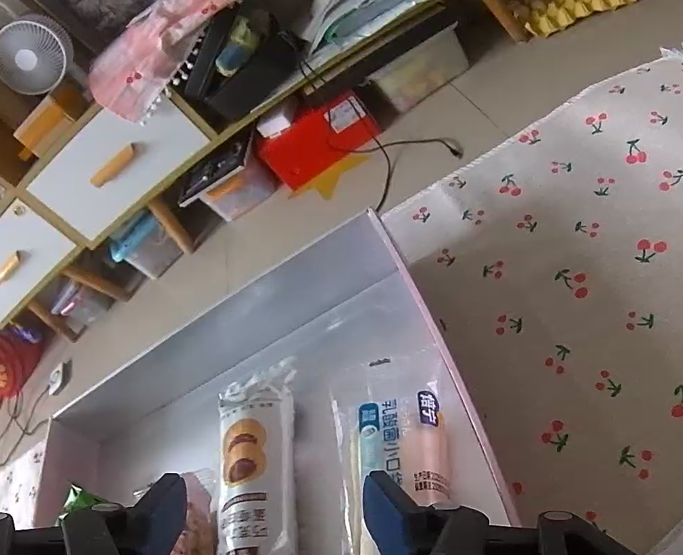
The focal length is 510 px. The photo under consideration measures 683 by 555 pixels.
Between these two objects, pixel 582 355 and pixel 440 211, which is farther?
pixel 440 211

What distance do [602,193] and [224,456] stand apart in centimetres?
22.9

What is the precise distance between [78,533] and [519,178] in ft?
0.895

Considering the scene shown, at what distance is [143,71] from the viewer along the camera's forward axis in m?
0.840

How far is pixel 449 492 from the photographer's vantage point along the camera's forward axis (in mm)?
181

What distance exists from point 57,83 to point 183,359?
0.883 meters

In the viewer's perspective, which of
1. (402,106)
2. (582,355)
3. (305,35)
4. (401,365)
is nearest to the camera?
(582,355)

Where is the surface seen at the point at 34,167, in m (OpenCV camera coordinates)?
(-0.608, -0.247, 0.899)

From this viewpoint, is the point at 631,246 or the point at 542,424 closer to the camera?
the point at 542,424

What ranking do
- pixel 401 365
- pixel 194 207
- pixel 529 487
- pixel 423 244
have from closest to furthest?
pixel 529 487 → pixel 401 365 → pixel 423 244 → pixel 194 207

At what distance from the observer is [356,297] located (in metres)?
0.283

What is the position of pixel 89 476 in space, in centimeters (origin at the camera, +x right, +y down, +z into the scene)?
(-16.6, 12.9, 29.4)

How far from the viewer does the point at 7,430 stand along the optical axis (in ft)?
3.944

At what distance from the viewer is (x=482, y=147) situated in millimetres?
836

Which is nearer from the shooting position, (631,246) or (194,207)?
(631,246)

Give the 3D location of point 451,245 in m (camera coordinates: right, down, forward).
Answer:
(0.059, -0.018, 0.275)

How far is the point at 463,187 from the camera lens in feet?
0.974

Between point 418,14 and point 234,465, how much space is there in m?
0.907

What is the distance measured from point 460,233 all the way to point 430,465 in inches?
5.38

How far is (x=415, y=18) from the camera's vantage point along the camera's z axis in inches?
34.73

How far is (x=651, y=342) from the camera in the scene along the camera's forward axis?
0.181 m

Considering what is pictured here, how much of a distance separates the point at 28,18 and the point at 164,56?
33.3 centimetres

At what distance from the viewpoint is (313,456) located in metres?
0.231
